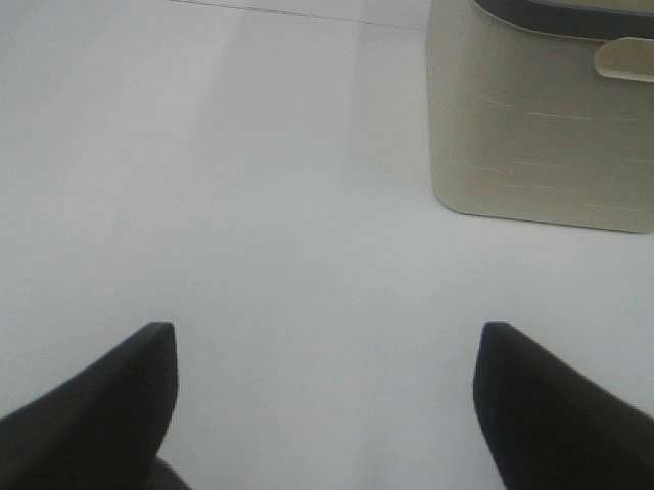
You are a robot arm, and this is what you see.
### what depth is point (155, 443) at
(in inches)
Roughly 4.2 in.

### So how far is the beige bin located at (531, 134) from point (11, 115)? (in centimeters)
Roughly 51.2 cm in a straight line.

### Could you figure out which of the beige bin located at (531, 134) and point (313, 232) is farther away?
Point (313, 232) is further away.

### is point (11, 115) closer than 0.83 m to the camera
yes

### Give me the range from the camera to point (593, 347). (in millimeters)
It's 402 mm away.

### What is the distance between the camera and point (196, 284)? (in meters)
The camera is 0.423 m from point (196, 284).

